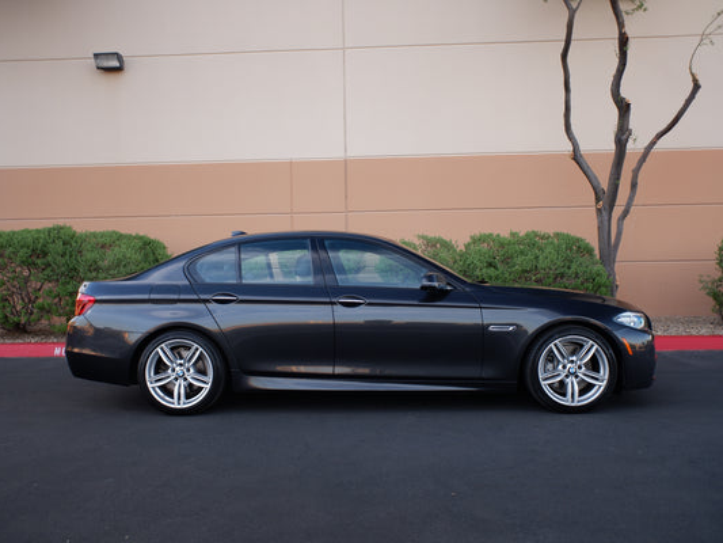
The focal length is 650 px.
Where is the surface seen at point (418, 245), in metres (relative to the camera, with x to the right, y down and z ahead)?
(0.86, -0.40, 9.78)

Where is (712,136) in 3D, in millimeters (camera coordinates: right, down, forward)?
(5435, -2089, 10134)

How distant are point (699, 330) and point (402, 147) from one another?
501 cm

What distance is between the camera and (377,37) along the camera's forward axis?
406 inches

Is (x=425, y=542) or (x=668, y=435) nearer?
(x=425, y=542)

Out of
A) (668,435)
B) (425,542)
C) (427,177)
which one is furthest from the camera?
(427,177)

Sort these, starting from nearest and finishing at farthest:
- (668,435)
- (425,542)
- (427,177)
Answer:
(425,542) → (668,435) → (427,177)

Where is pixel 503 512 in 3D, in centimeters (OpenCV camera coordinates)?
(70, 118, 319)

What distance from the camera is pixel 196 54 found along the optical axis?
10.4 m

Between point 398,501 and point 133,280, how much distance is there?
2.98 meters

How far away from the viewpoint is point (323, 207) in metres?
10.3

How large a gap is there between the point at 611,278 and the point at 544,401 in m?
4.07

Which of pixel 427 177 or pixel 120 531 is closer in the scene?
pixel 120 531

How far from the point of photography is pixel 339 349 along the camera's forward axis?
4970mm

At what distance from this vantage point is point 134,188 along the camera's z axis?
10.4 metres

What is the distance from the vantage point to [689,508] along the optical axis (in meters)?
3.22

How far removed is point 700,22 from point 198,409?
968 centimetres

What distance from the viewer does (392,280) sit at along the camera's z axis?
203 inches

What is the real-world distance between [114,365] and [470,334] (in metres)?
2.76

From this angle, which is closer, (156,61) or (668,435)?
(668,435)

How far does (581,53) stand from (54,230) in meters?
8.27

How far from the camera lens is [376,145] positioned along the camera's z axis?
33.8 feet

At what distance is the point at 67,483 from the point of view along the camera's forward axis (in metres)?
3.60
